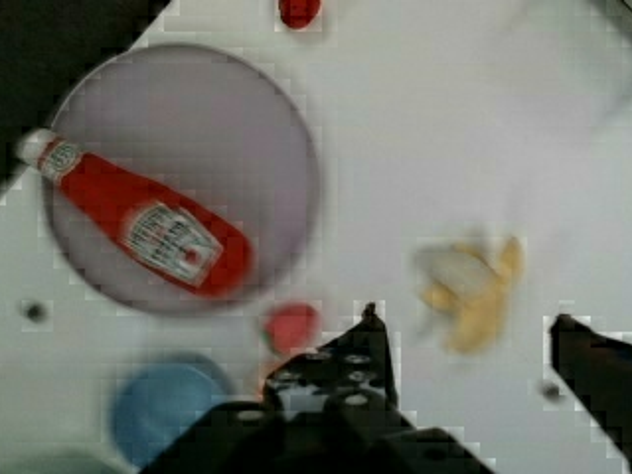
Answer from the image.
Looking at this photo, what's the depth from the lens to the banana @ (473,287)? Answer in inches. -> Depth: 23.3 in.
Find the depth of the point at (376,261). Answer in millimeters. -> Looks like 594 mm.
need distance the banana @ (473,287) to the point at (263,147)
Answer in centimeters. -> Around 24.6 cm, point to point.
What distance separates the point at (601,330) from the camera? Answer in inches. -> 23.3 in.
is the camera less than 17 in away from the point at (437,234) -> No.
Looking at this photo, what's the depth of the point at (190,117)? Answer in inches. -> It's about 23.3 in away.
